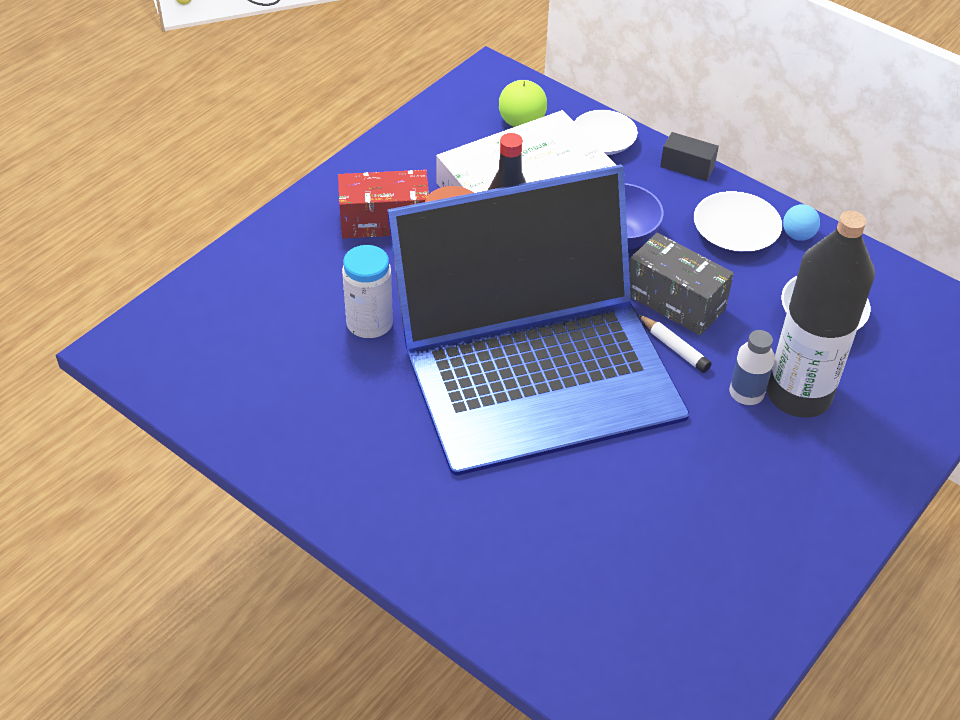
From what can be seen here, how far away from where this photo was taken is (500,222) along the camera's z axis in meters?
1.771

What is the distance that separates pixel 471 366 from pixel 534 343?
3.76 inches

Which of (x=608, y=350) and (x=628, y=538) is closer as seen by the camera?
(x=628, y=538)

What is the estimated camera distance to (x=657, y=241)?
6.131 ft

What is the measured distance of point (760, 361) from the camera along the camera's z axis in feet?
5.620

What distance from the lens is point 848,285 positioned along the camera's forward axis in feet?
5.187

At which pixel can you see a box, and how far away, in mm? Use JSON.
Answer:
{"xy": [689, 156], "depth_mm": 2048}

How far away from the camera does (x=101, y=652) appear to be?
86.58 inches

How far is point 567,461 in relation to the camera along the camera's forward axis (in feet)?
5.587

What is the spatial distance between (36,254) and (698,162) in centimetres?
148.0

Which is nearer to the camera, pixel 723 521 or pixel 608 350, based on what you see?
pixel 723 521

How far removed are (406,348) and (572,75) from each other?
88.7 centimetres

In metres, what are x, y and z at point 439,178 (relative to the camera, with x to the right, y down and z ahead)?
(-0.061, -0.276, 2.033)

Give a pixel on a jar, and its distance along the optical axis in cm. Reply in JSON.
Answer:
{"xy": [367, 291], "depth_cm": 176.0}

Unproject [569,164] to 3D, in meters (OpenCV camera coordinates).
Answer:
(0.134, -0.292, 2.000)

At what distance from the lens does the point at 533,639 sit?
1533 millimetres

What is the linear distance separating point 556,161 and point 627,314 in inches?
11.39

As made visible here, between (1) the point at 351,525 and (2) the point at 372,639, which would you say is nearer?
(1) the point at 351,525

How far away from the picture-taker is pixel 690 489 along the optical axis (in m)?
1.678
